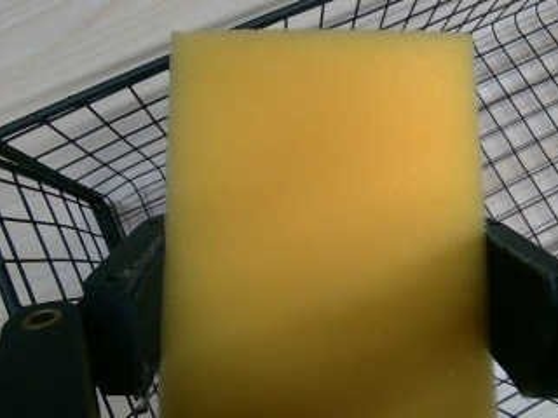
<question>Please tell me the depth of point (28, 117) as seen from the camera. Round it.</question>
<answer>About 10 centimetres.</answer>
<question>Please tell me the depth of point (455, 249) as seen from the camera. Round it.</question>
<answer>About 8 centimetres.</answer>
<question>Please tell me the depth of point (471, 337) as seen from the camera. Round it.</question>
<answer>About 8 centimetres.</answer>
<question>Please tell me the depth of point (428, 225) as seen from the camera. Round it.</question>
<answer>About 8 centimetres.</answer>
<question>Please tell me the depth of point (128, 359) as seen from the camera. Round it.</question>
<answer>About 7 centimetres.</answer>
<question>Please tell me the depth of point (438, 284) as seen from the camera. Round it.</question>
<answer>About 8 centimetres.</answer>
